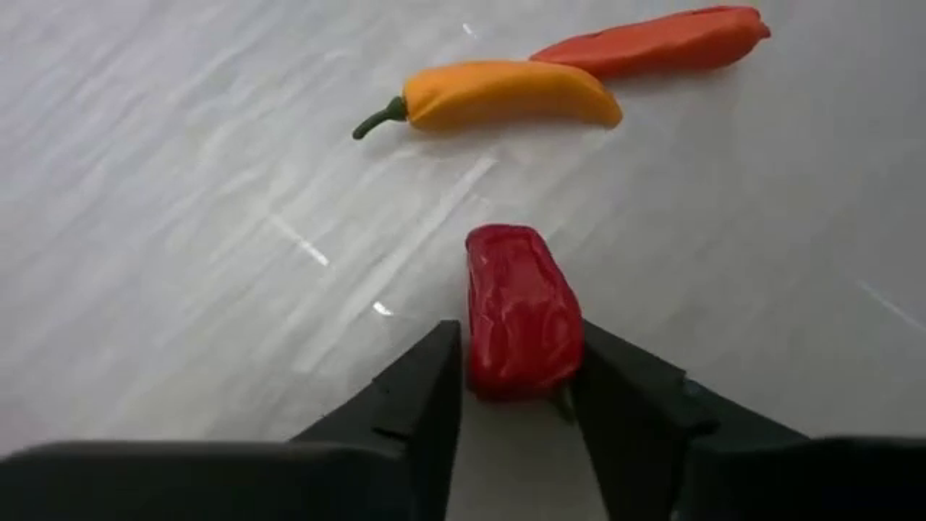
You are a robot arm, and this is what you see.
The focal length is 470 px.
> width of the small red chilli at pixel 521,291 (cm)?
Best guess: 2.1 cm.
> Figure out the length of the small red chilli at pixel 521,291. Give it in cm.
Best guess, 3.5 cm.
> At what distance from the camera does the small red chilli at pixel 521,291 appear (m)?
0.089 m or so.
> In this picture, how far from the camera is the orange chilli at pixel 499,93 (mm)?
106 mm from the camera.
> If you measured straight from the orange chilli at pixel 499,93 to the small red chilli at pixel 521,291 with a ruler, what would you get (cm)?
4.7 cm or so.
